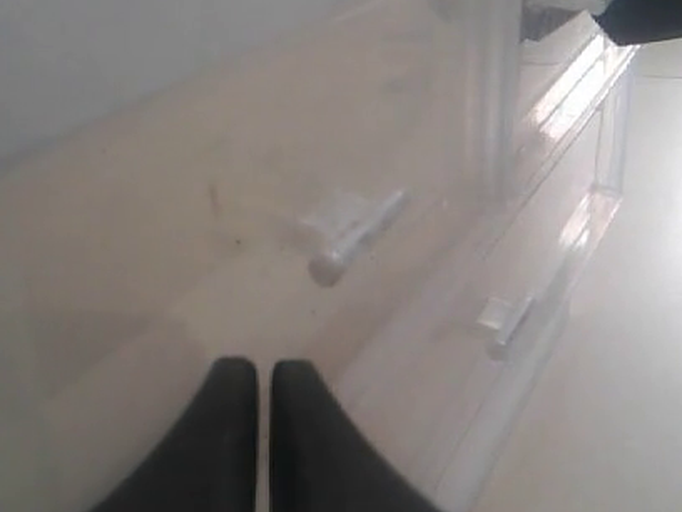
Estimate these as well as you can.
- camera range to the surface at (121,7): 3.0 inches.
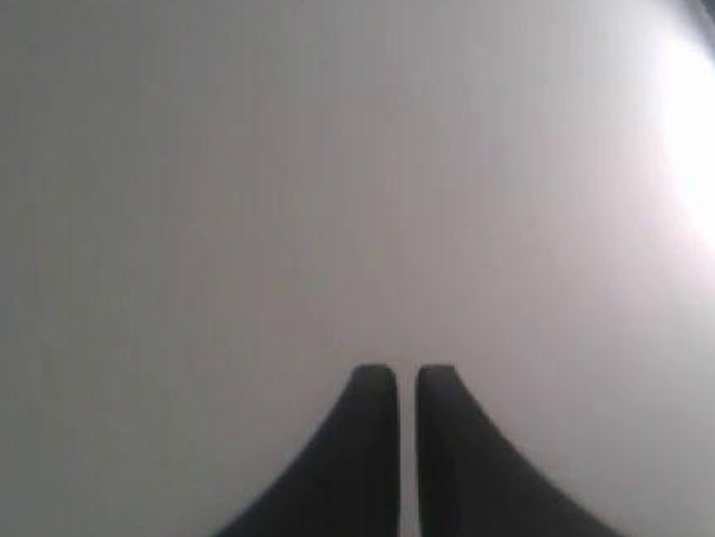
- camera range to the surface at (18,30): 32.2 inches.
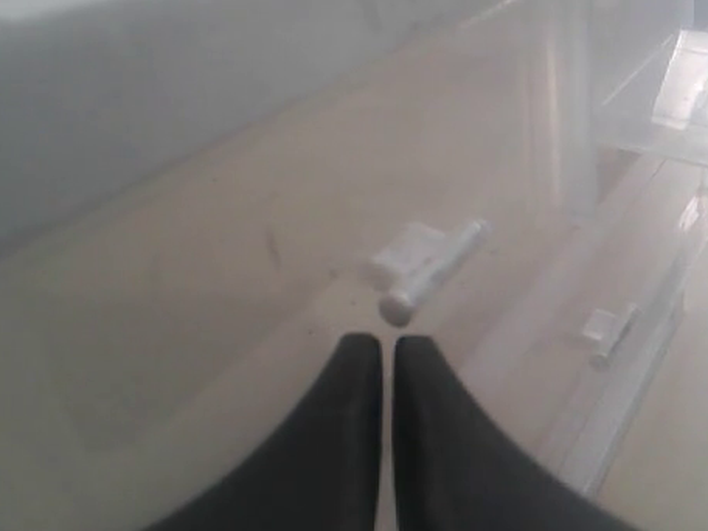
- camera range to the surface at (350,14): 3.7 inches.
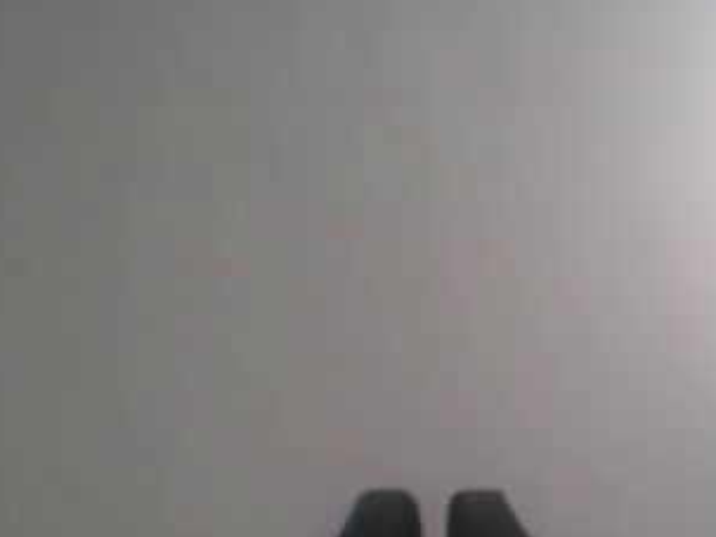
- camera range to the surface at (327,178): 36.8 inches.
